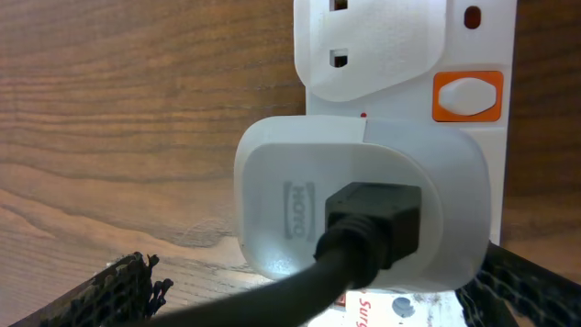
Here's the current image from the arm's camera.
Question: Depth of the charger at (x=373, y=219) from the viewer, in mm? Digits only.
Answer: 43

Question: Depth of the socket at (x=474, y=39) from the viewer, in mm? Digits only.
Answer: 91

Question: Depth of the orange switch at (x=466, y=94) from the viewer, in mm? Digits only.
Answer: 94

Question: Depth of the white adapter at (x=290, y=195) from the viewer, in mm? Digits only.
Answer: 80

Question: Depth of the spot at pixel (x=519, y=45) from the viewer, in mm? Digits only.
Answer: 108

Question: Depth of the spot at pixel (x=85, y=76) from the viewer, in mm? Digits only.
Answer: 182

